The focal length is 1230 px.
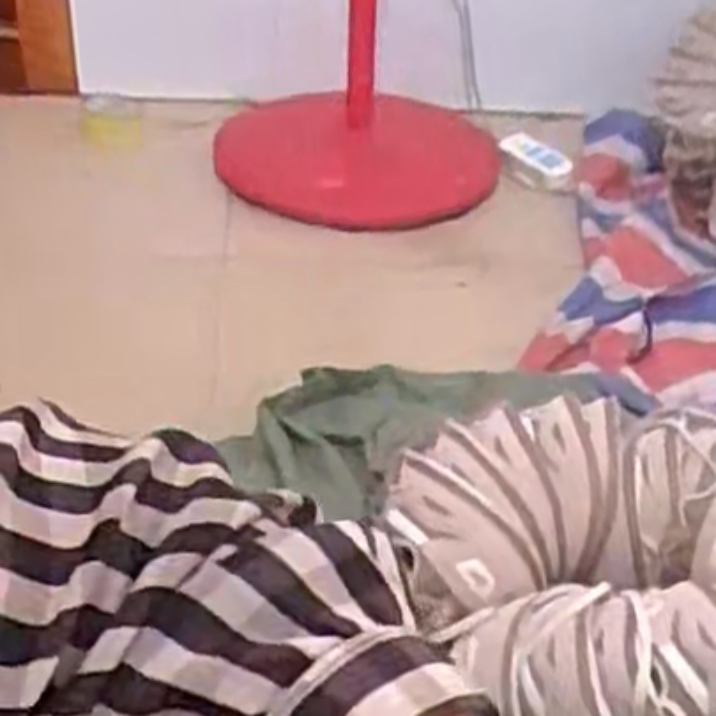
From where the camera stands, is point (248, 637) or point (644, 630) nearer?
point (248, 637)

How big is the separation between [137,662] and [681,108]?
1.708m

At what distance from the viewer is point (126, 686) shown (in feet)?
0.778

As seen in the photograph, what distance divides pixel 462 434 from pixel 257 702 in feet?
2.804

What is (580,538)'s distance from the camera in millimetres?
1036

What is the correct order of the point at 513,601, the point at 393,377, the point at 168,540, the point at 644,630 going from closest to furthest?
the point at 168,540, the point at 644,630, the point at 513,601, the point at 393,377

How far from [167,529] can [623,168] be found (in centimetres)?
171.2

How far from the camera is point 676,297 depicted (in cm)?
168.8

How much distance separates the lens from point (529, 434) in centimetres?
105.4

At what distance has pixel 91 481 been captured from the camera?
268 mm

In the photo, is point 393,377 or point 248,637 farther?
point 393,377

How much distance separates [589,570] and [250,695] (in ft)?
2.817

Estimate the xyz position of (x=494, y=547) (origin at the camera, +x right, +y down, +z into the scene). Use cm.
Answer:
(11.0, 15.3, 98.9)

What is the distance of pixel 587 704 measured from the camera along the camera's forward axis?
84.4 centimetres

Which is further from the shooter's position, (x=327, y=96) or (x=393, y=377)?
(x=327, y=96)

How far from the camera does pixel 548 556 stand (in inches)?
39.21

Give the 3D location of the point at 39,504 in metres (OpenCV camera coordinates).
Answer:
(-0.065, 0.030, 0.256)

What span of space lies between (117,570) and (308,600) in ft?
0.135

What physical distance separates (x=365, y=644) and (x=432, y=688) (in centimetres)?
1.6

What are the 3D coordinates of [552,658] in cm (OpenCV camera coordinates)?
(14.0, 21.7, 87.1)

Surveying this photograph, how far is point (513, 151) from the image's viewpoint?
2.030 m

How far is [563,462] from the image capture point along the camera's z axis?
1.054 m

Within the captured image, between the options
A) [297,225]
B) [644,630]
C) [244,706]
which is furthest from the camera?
[297,225]
